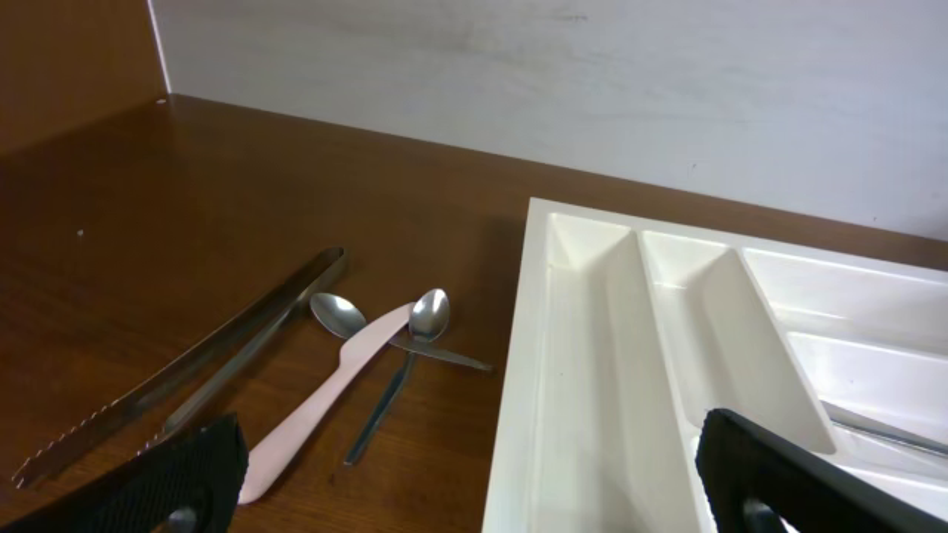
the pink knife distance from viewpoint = 25.0 centimetres.
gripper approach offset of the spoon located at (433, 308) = 21.3 centimetres.
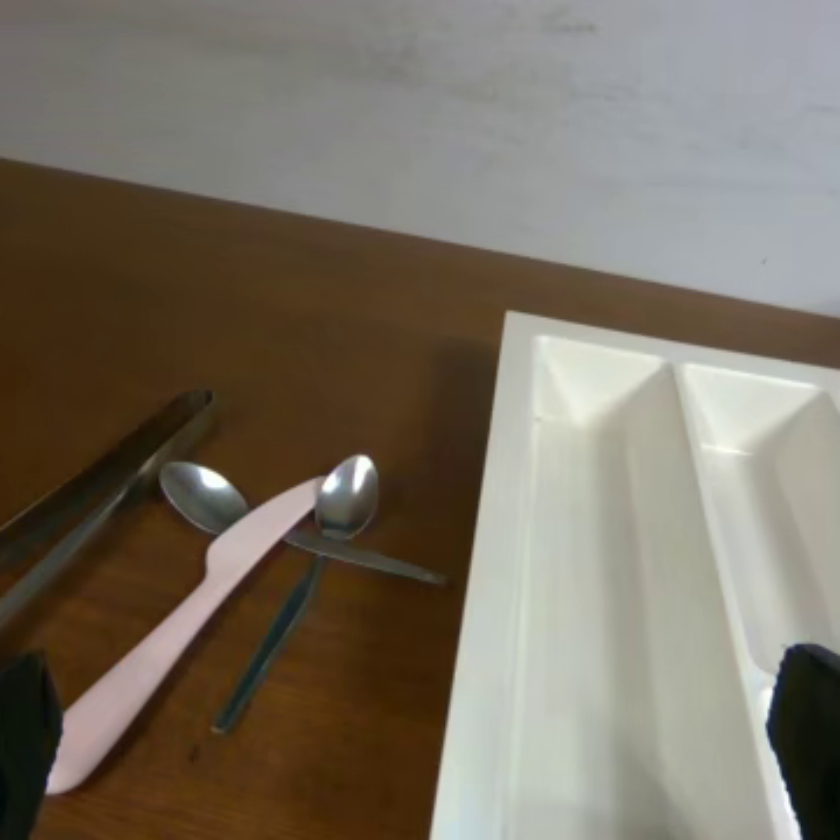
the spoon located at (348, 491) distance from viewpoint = 33.0 centimetres.
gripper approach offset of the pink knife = 11.1 centimetres.
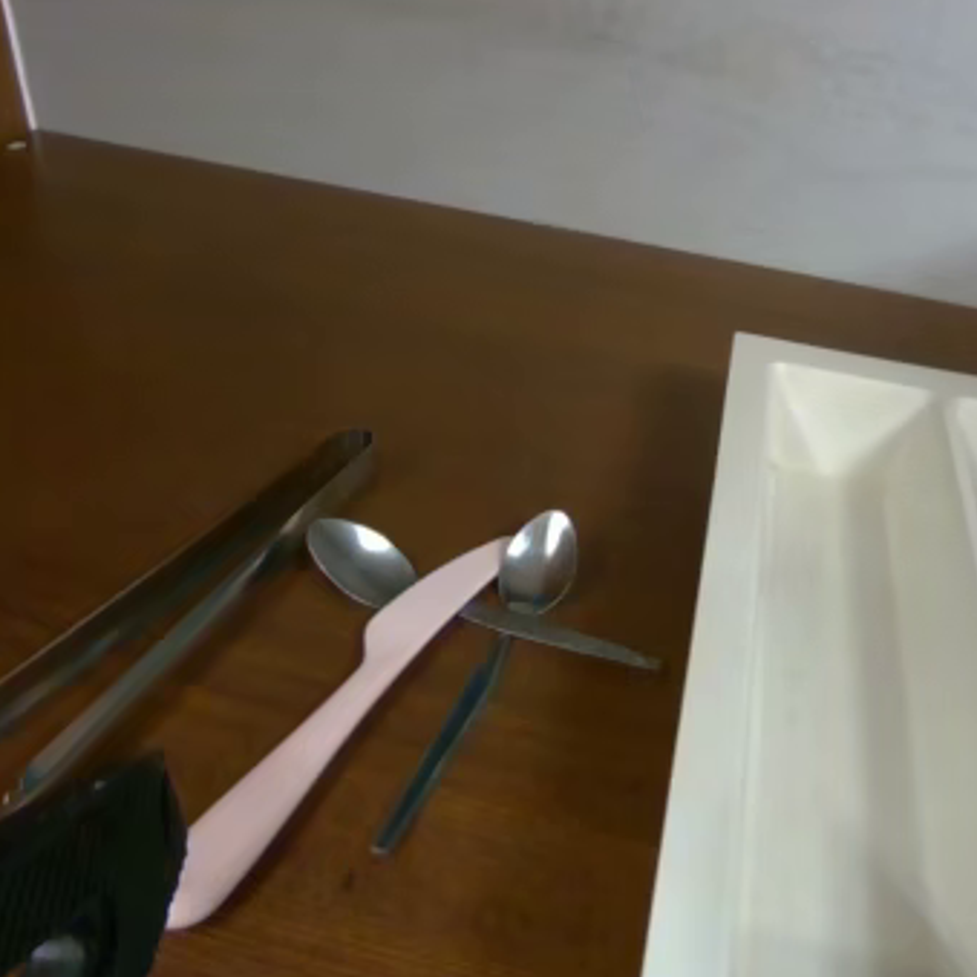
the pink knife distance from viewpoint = 25.0 centimetres.
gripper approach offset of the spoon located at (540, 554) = 21.2 centimetres.
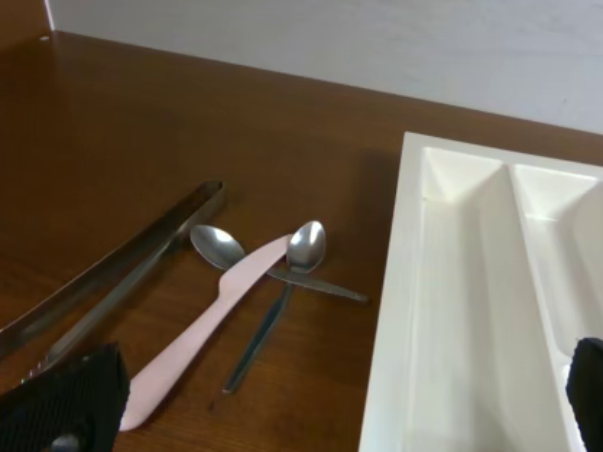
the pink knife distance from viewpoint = 25.0 centimetres.
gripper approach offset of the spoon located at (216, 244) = 21.0 centimetres.
